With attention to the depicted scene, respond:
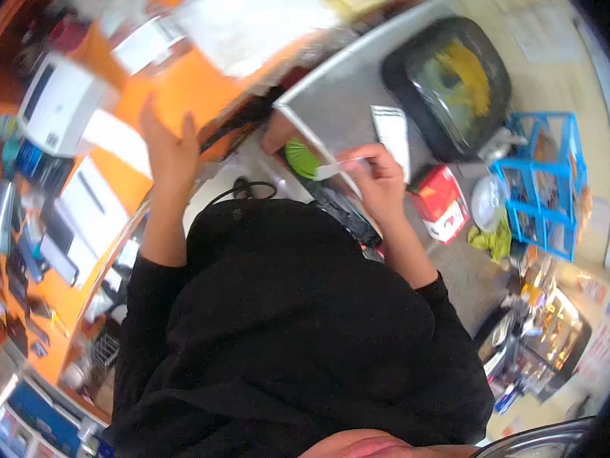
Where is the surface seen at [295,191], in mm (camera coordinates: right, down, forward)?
(-50, -198, 1251)

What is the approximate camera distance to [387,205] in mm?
288

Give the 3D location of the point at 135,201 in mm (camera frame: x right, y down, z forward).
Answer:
(-343, -56, 388)

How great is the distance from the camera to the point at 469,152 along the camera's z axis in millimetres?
524

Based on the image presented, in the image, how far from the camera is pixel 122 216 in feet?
1.302

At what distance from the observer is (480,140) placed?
50.1cm

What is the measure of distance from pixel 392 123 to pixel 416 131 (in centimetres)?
17.6

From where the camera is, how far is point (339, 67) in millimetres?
424

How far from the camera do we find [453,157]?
53.0cm

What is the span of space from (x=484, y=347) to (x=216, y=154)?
1.542m

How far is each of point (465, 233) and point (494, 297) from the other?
1.397 feet

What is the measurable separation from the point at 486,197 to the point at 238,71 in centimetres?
76.6

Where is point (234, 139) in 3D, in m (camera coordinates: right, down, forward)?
(-0.327, -0.420, 1.019)

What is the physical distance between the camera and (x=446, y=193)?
0.485 m

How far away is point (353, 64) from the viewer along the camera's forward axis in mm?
427

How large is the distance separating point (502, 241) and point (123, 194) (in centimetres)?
115.2

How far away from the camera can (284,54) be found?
39.6cm
